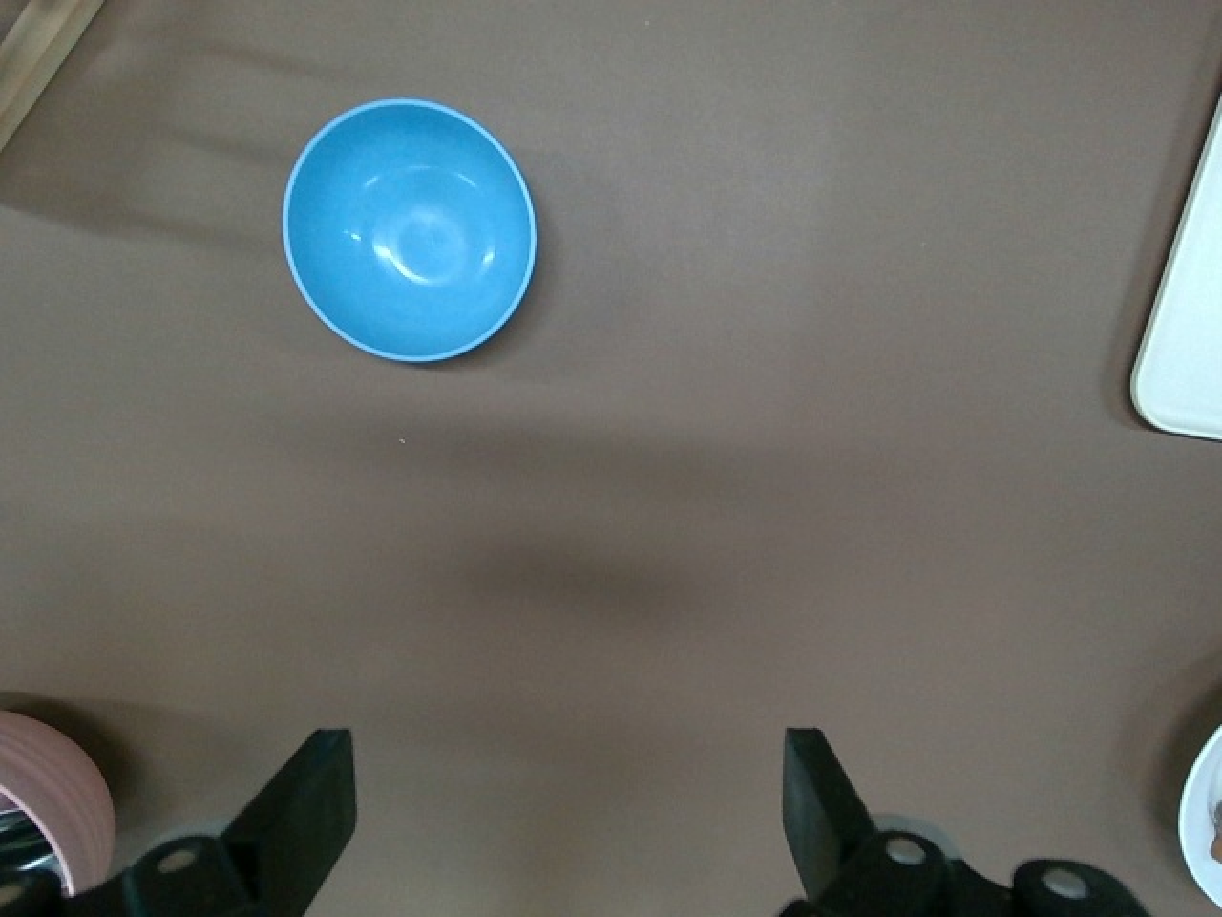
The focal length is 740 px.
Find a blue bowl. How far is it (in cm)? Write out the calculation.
Position in the image: (409, 211)
Edge pixels: (409, 100), (409, 360)
Apparent size = 360 − 100 = 260 px
Real size ≈ 13.4 cm
Distance from the camera = focal length × real size ÷ apparent size = 740 × 13.4 ÷ 260 = 38.1 cm
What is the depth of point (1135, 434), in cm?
47.7
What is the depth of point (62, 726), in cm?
50.9
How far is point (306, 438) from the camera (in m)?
0.467
